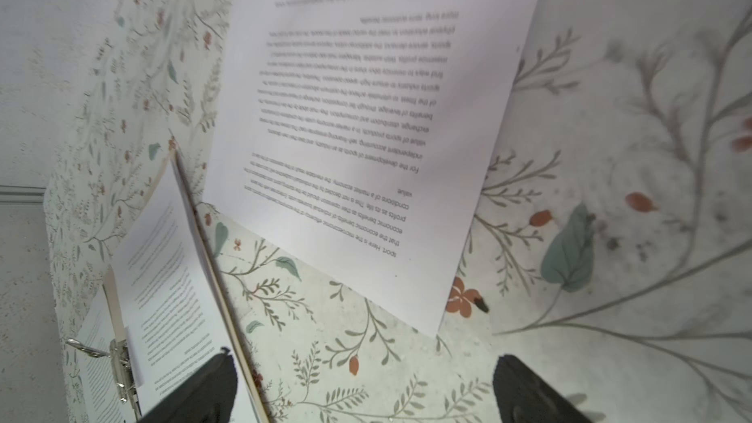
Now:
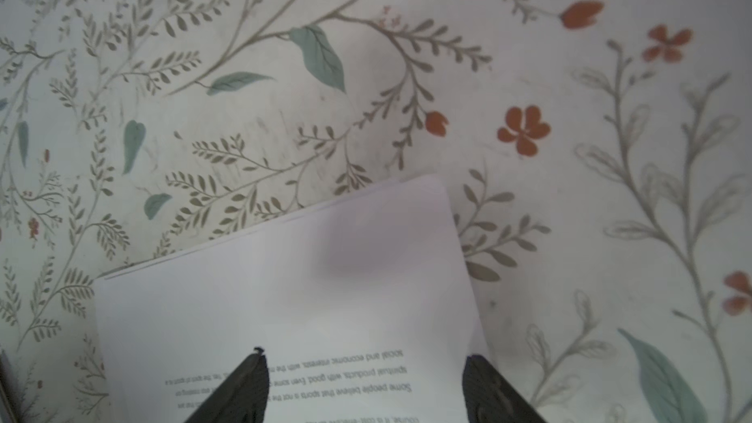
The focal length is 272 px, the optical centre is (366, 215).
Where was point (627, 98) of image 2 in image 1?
out of view
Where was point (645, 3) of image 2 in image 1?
out of view
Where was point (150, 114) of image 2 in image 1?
out of view
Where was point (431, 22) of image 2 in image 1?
out of view
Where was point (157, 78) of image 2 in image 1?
out of view
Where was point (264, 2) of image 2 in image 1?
out of view
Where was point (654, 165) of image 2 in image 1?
out of view
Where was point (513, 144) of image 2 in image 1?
out of view
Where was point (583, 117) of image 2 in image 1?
out of view
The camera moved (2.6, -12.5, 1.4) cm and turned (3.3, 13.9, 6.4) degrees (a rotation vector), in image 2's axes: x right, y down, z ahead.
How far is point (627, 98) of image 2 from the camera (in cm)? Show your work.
Match in image 1: out of view, so can't triangulate
Estimated depth: about 9.1 cm
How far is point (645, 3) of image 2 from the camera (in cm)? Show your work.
Match in image 1: out of view, so can't triangulate
Estimated depth: about 8.9 cm
